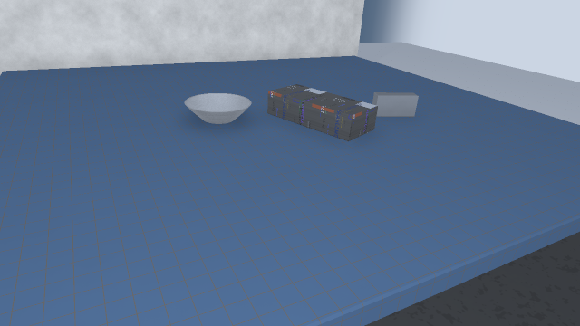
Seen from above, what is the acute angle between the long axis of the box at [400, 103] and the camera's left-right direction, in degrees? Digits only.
9
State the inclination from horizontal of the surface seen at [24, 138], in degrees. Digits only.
0
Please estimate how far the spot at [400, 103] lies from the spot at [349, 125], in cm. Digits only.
17.9
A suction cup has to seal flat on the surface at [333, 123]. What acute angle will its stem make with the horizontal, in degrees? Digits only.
0
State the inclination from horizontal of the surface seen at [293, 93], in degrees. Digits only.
2
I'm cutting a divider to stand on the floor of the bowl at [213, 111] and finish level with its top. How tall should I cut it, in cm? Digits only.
2.7
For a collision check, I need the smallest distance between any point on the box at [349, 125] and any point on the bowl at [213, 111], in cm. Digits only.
3.6
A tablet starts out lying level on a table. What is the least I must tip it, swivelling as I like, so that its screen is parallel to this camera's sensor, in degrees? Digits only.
64
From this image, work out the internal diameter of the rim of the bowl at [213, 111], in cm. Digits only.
10.6
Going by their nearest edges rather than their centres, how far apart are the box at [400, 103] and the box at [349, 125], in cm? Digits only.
6.4
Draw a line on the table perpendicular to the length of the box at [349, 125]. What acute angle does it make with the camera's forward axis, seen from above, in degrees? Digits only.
41
